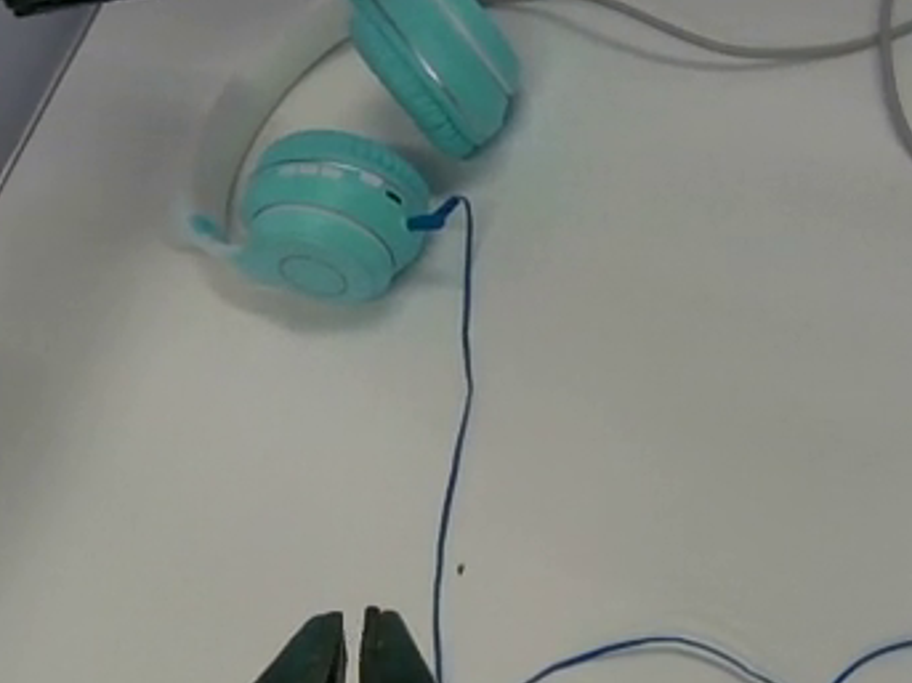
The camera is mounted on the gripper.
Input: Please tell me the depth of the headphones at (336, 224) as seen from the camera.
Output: Roughly 45.2 cm.
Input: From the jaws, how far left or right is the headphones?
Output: Probably 1.7 cm left.
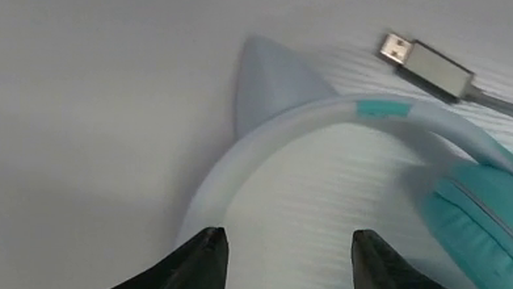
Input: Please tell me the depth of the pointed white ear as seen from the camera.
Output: Roughly 24.5 cm.
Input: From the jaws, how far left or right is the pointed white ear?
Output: Probably 0.7 cm left.
